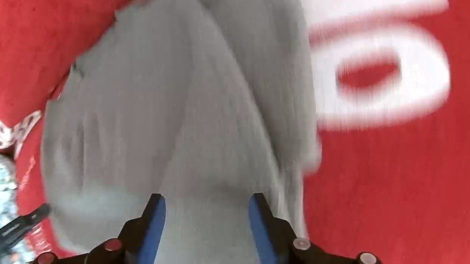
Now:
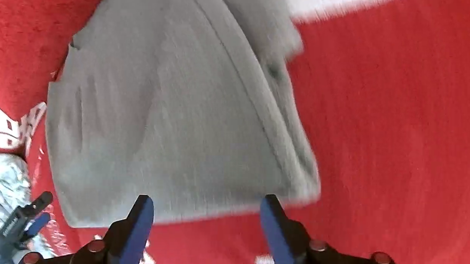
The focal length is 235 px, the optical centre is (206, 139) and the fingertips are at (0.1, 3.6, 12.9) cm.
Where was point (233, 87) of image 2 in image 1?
[246, 183]
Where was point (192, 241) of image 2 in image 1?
out of view
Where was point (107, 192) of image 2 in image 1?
[106, 228]
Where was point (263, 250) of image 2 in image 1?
out of view
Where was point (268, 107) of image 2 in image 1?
[276, 197]
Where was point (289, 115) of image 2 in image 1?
[295, 217]
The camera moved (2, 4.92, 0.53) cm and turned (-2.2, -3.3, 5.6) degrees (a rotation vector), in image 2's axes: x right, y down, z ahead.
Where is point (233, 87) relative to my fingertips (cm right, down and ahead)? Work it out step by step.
Match in image 1: (246, 183)
Lens distortion: small
With the camera's turn undone = (246, 183) rotated by (2.2, 3.3, -5.6) degrees = (263, 169)
Parallax in y = 169 - 87 = 82 px
Pixels from centre = 169 - 139 = 30 px
Depth = (focal length * move down - pixels from centre * move ahead) / parallax = (235 * 4.92 - 30 * 0.53) / 82 = (1156.2 - 15.9) / 82 = 1140.3 / 82 = 13.9 cm
Right of the camera = (x - centre x) * depth / focal length = (233 - 206) * 13.9 / 235 = 1.6 cm
Down from the camera = (y - centre y) * depth / focal length = (87 - 139) * 13.9 / 235 = -3.1 cm
Offset = (right, down, depth) - fingertips = (1.6, -3.1, 13.9) - (0.1, 3.6, 12.9) = (1.5, -6.7, 1.0) cm
Would the fingertips close on that exact spot? no
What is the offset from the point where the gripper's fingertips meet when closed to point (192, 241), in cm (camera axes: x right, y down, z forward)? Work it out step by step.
Match in image 1: out of view, so can't triangulate
Depth: about 18.7 cm
Right of the camera: about -1.2 cm
Down from the camera: about 8.7 cm
Offset = (right, down, depth) - fingertips = (-1.2, 8.7, 18.7) - (0.1, 3.6, 12.9) = (-1.3, 5.1, 5.8) cm
Would the fingertips close on that exact spot? no
